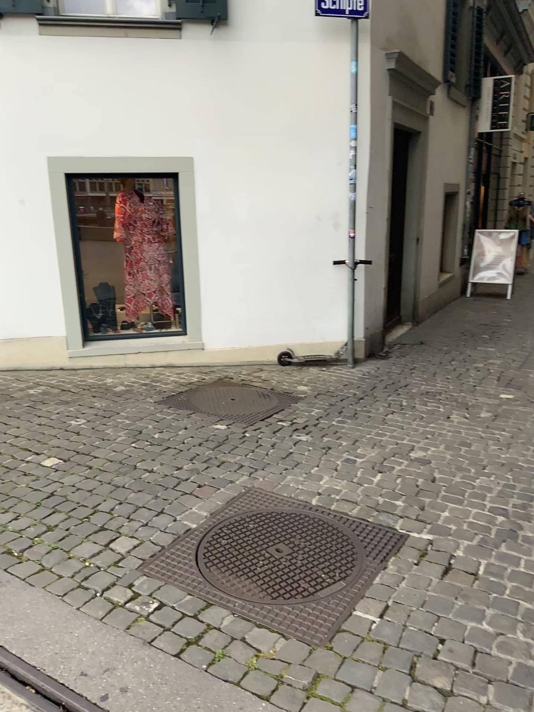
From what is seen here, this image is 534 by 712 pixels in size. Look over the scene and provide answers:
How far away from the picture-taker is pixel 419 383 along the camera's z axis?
4.88m

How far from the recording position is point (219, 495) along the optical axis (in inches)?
113

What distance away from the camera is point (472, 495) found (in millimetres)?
2906

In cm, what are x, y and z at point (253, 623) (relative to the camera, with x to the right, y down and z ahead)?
(-4, 90, 195)

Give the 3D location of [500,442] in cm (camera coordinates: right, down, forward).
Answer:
(143, 57, 362)

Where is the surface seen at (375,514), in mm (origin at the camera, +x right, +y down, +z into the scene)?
(495, 751, 2678)

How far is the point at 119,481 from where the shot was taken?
2.97m

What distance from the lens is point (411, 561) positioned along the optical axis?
2301 mm

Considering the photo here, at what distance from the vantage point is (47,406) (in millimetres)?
4145

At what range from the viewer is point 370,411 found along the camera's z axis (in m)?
4.16

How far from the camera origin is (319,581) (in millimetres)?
2176

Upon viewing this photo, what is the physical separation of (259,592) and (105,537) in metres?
0.74

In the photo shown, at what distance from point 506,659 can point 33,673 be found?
1403mm

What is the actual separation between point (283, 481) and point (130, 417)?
1.35 m

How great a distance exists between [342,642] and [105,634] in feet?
2.45

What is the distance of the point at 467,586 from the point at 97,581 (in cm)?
134

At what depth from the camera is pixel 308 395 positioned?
182 inches

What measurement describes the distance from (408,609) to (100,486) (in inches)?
62.6
